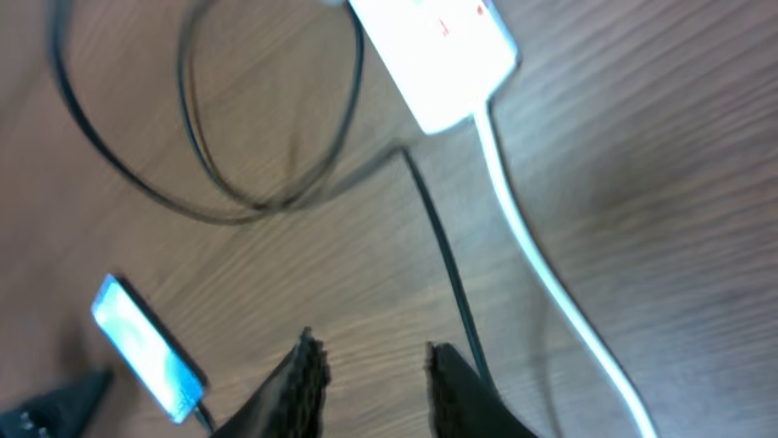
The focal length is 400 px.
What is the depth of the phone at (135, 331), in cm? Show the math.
True span ≈ 16.6 cm
Edges: (101, 288), (195, 407)
Apparent span = √((195 − 101)² + (407 − 288)²) = 152 px
Distance from the camera = focal length × true span / apparent span = 400 × 16.6 / 152 = 43.7 cm
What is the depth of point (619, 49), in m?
0.216
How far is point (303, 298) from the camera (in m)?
0.331
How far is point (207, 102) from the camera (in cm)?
33.4
